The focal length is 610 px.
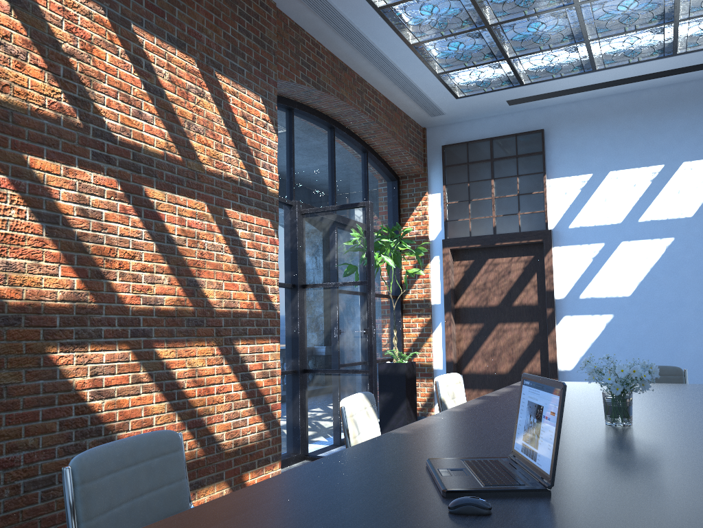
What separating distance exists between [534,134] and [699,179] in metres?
1.94

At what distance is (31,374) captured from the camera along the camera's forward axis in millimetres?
2981

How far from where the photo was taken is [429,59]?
6.27 metres

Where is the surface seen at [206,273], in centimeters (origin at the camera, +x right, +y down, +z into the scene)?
(-99, -10, 416)

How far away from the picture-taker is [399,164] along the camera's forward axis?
8.10 m

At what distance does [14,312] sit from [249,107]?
8.15 feet

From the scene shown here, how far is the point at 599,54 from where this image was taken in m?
6.24

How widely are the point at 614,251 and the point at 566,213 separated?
73 centimetres

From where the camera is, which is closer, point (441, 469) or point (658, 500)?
point (658, 500)

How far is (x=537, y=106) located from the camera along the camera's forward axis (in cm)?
764

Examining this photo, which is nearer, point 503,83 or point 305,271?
point 305,271

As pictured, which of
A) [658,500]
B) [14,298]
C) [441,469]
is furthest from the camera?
[14,298]

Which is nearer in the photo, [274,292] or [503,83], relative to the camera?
[274,292]

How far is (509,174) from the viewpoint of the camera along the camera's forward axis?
7.76 m

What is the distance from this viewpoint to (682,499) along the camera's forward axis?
147 centimetres

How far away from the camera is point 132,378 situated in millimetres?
3538

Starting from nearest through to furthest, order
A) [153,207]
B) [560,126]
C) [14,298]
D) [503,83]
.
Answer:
1. [14,298]
2. [153,207]
3. [503,83]
4. [560,126]

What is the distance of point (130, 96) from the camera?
3.64 metres

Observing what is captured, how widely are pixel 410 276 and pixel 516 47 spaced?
2.81 meters

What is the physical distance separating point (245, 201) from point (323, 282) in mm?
1575

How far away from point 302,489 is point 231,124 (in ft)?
11.3

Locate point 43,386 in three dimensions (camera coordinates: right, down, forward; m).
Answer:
(-1.54, 0.49, 3.03)

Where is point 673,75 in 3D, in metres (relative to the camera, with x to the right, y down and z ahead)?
(3.95, -2.61, 7.46)
